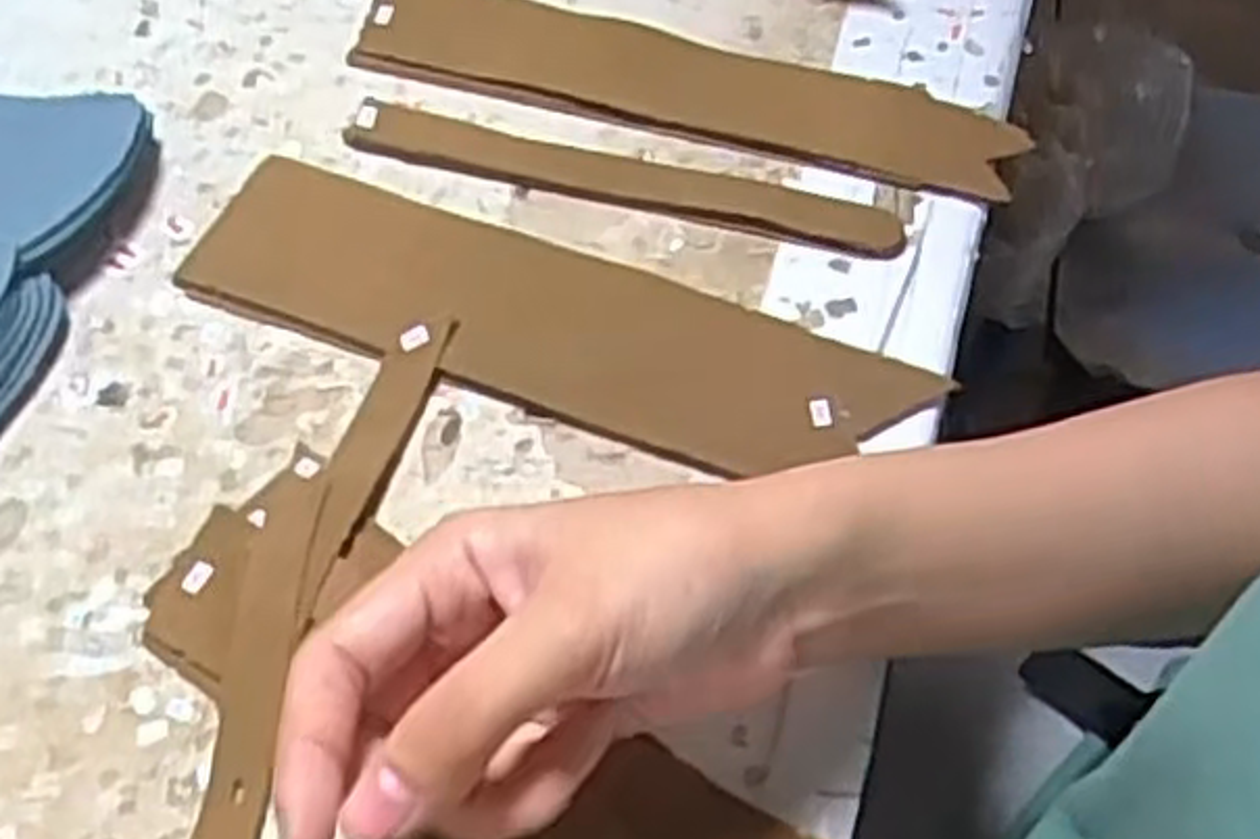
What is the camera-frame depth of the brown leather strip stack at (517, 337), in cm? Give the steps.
Edge pixels: (221, 210), (879, 434)
True size across the line of sight ≈ 22.3 cm
Size in pixels = √((879 − 221)² + (434 − 210)²) = 695 px
Focal length ≈ 1370 px
Distance = focal length × true size / size in pixels = 1370 × 22.3 / 695 = 44.0 cm
